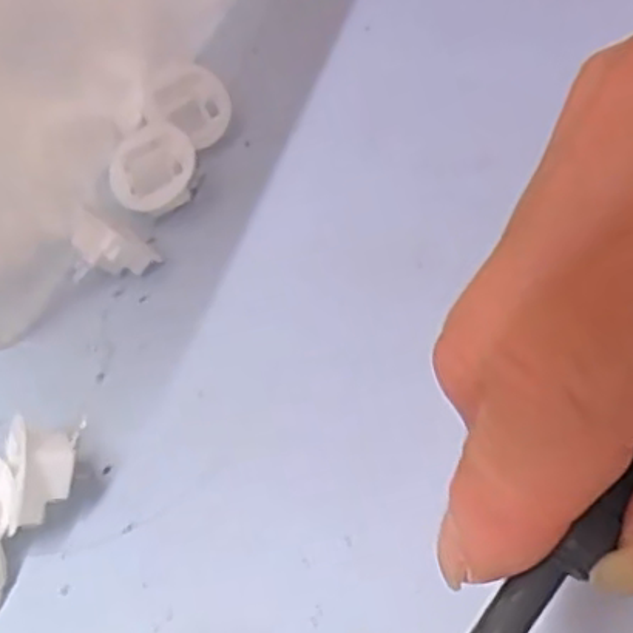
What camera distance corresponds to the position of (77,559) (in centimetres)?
23.7

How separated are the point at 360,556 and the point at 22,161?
185mm

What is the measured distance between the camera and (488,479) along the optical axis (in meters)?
0.127

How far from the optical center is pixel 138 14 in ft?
1.238

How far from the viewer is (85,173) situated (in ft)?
1.056

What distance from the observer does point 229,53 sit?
1.268 feet

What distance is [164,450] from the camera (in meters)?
0.259

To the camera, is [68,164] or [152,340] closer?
[152,340]

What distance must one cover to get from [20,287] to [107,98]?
0.084 meters

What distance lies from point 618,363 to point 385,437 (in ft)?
0.500

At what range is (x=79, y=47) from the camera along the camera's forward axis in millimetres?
344

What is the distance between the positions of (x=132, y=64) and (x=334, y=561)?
0.219 m

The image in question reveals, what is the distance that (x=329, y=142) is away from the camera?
1.148 ft

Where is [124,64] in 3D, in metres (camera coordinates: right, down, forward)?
(-0.076, -0.099, 0.353)

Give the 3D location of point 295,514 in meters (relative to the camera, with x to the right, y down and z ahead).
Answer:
(-0.006, 0.054, 0.242)

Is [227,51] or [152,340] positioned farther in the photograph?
[227,51]

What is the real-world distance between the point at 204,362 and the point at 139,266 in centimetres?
4.5

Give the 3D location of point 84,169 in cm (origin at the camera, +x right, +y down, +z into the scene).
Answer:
(-8.5, -5.3, 32.2)

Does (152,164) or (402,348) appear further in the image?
(152,164)

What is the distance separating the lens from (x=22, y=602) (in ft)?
0.751

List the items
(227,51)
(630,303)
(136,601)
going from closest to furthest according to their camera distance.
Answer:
(630,303) < (136,601) < (227,51)

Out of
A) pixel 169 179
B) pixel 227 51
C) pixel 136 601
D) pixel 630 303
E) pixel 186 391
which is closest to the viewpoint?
pixel 630 303

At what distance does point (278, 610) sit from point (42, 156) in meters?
0.184
